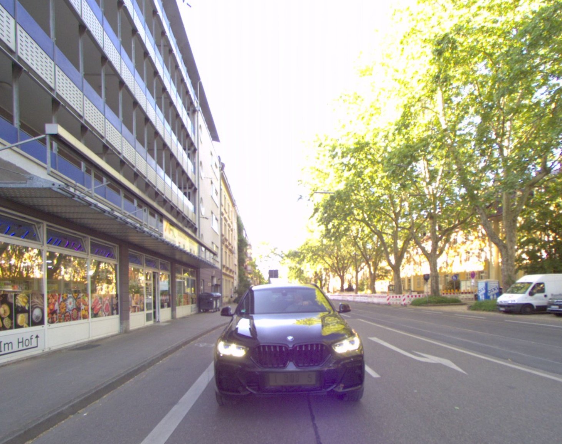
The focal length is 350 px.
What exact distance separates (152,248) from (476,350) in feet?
36.2

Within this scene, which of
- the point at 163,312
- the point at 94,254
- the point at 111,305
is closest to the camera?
the point at 111,305

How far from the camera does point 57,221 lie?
8.17 meters

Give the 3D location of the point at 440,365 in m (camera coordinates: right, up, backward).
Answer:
(3.36, -3.01, -6.90)

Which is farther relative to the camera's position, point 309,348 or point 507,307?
point 507,307

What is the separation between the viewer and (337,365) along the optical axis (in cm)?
406

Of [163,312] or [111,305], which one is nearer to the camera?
[111,305]

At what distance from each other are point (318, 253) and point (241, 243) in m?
21.1

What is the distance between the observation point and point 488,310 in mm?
22349

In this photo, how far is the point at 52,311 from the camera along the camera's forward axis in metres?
8.01

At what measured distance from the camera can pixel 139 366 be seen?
7.22 meters

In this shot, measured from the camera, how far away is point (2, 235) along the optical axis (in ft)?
26.4

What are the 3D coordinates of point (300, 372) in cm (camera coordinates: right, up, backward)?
(23, -170, -375)

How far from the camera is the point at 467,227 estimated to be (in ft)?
135

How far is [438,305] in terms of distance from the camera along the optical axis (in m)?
31.7

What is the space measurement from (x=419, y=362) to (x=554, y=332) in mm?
7846

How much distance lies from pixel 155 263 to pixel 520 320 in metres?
18.1

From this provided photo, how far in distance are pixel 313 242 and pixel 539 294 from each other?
54.2 metres

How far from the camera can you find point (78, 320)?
9070mm

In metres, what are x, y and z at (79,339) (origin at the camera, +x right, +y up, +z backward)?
(-5.38, -3.12, -9.00)

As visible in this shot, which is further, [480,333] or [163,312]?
[163,312]

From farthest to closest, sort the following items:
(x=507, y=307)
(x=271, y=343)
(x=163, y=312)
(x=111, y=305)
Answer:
(x=507, y=307), (x=163, y=312), (x=111, y=305), (x=271, y=343)

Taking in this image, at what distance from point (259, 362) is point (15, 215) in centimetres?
616
